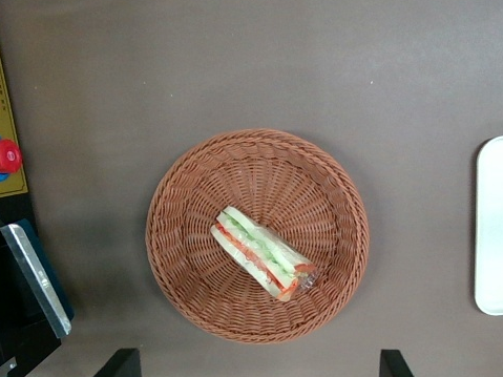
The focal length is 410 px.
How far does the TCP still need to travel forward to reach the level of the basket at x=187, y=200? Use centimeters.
It's 41.3 centimetres.
